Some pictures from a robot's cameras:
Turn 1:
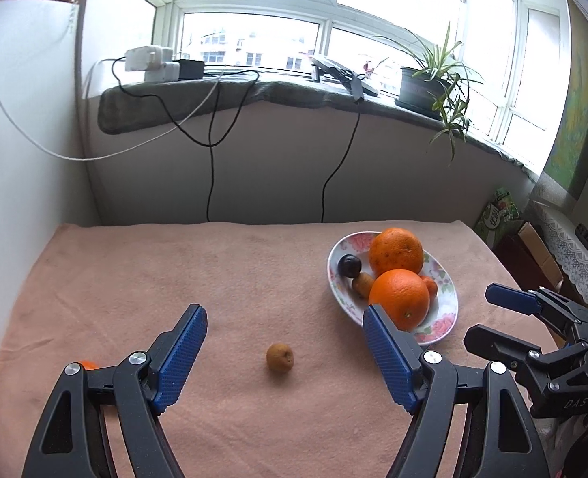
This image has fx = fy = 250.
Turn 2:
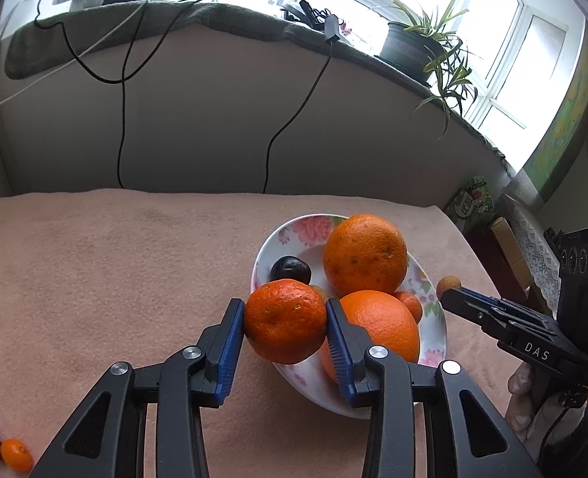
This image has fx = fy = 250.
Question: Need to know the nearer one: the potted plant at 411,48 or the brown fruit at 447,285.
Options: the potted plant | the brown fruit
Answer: the brown fruit

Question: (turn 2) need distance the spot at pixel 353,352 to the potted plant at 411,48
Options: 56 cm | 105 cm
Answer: 56 cm

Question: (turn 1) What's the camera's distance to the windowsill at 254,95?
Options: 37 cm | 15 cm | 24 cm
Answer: 37 cm

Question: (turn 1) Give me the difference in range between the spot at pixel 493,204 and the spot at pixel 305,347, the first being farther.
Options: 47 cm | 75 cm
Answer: 47 cm

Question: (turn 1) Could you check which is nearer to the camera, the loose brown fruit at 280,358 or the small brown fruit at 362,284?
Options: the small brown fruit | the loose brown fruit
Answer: the loose brown fruit

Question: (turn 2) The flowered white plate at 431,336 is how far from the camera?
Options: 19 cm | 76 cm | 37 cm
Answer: 19 cm

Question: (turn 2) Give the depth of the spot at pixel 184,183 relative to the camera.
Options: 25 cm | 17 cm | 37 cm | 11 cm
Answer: 37 cm

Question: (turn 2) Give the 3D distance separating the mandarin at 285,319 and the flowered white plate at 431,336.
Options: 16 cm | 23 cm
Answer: 16 cm

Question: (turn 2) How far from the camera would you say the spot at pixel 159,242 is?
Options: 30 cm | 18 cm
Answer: 18 cm

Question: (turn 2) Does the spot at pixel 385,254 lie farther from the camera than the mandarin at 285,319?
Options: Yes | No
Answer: Yes

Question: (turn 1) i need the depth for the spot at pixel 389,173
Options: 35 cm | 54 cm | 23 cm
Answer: 54 cm

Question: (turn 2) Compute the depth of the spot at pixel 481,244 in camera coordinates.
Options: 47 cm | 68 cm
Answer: 68 cm

